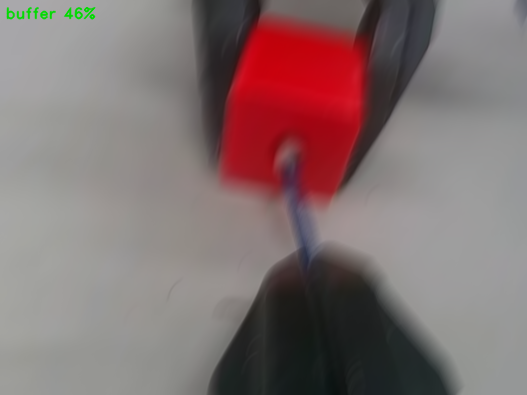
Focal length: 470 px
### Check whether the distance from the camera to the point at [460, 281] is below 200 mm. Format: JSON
{"result": true}

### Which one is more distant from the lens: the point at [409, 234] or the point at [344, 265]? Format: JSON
{"result": "point at [409, 234]"}

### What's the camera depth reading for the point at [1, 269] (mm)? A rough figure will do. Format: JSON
{"result_mm": 96}

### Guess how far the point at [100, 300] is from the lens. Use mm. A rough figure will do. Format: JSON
{"result_mm": 94}

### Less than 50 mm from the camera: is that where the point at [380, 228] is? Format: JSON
{"result": false}

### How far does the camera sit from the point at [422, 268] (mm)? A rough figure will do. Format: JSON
{"result_mm": 107}

